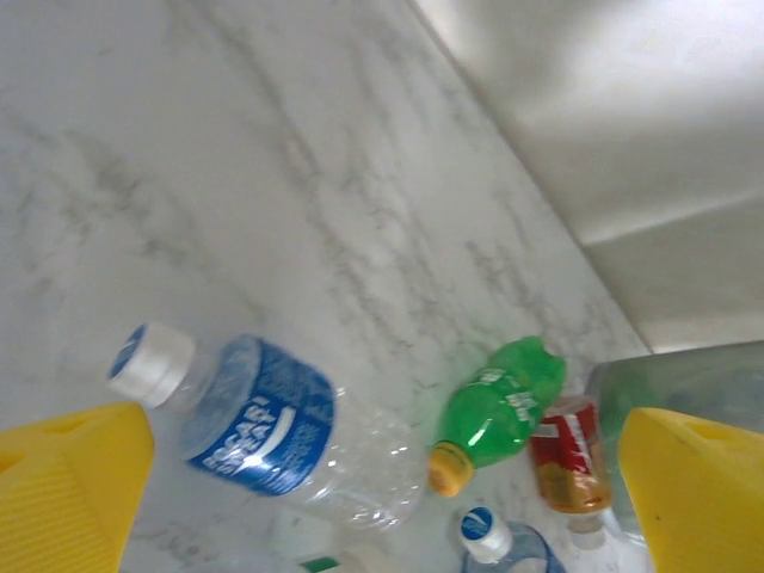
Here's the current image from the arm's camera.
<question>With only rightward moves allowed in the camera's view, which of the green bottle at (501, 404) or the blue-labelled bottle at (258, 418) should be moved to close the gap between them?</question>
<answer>the blue-labelled bottle</answer>
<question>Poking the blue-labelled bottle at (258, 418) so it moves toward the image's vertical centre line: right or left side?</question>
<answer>left</answer>
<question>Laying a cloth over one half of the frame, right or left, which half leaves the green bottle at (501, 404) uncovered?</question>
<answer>left</answer>
